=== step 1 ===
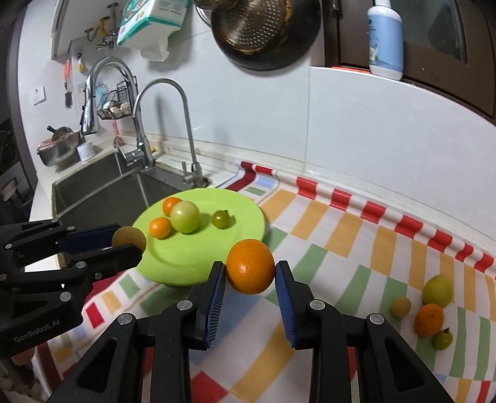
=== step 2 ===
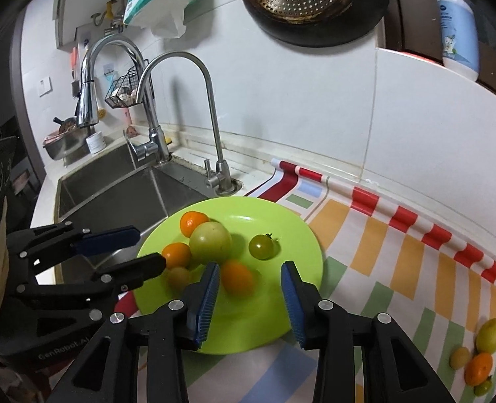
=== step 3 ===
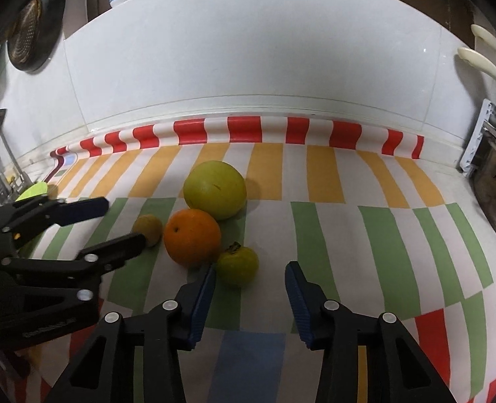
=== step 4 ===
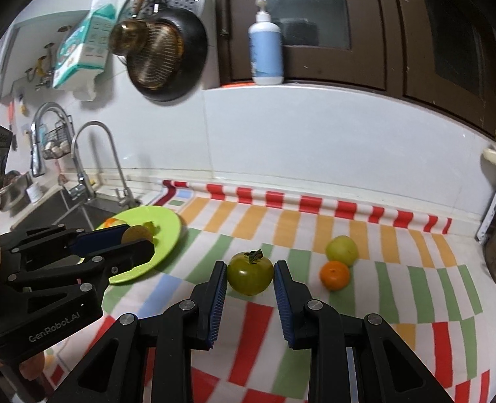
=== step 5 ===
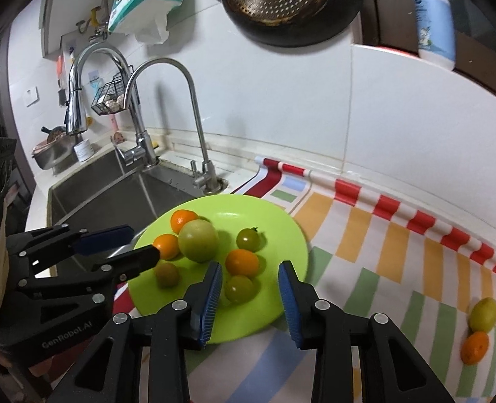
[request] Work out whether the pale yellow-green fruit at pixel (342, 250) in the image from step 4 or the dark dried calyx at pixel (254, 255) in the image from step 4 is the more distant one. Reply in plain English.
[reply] It's the pale yellow-green fruit.
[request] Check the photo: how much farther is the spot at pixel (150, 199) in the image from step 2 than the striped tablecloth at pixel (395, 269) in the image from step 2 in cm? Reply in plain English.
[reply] I'd say 38.1 cm.
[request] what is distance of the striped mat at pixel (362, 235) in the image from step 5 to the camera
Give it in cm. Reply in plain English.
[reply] Looks like 24.7 cm.
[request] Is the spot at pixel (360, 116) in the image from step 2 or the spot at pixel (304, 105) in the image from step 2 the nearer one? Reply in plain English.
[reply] It looks like the spot at pixel (360, 116) in the image from step 2 is nearer.
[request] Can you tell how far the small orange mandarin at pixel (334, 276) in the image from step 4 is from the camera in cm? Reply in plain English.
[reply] Around 23.3 cm.
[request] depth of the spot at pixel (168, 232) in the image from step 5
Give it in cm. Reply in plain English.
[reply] Depth: 26.7 cm.
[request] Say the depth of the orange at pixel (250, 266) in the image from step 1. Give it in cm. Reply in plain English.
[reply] Around 10.9 cm.
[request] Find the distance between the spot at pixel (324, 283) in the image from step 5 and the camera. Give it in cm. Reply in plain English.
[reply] 19.9 cm or so.
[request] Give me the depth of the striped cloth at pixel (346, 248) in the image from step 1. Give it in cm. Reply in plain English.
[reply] Estimated at 27.1 cm.
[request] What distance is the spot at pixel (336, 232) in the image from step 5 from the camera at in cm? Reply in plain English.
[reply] 25.8 cm.
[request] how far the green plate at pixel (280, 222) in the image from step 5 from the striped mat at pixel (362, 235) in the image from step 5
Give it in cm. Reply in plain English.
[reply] Just about 11.8 cm.
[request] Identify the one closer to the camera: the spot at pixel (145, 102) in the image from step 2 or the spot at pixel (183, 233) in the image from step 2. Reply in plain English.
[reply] the spot at pixel (183, 233) in the image from step 2
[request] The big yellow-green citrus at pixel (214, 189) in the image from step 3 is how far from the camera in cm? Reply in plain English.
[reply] It's 14.6 cm away.
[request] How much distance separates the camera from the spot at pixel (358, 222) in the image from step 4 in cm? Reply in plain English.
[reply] Depth: 36.7 cm.
